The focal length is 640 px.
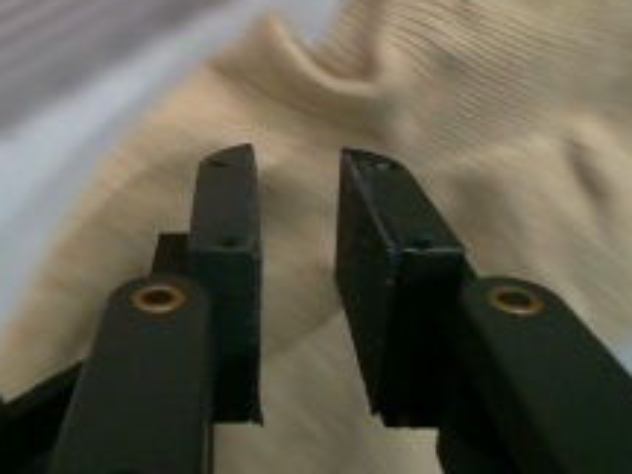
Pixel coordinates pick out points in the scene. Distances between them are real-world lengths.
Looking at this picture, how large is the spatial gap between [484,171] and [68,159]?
0.08 metres

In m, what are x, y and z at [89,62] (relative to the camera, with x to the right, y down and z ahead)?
(-0.048, -0.037, 0.127)

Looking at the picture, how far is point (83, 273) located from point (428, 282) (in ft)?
0.19

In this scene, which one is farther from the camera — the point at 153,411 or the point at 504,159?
the point at 504,159

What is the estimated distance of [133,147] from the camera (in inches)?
4.61

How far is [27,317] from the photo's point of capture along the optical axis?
0.325ft

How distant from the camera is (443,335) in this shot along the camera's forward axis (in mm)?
75

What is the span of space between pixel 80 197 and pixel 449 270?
70 mm

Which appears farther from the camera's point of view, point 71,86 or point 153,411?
point 71,86

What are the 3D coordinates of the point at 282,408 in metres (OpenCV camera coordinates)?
(-0.006, 0.027, 0.103)

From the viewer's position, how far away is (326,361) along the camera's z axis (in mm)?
104

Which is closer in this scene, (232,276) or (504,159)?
(232,276)

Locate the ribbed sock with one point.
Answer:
(507,48)

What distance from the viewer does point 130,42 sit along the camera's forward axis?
0.434ft

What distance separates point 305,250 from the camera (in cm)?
10.9

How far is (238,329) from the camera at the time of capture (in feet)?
0.24

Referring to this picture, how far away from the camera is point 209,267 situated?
0.07 meters

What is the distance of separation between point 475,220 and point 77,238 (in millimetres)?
72
